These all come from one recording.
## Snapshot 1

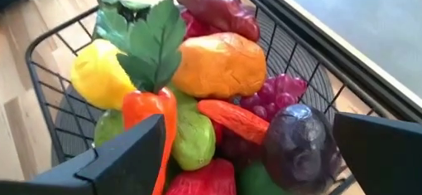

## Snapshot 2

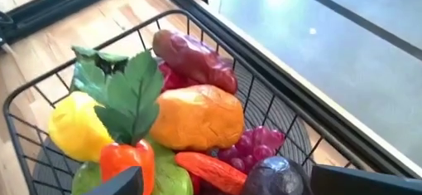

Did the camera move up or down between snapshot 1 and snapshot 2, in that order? Up
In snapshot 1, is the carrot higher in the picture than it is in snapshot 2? Yes
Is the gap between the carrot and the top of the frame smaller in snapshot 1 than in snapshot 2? Yes
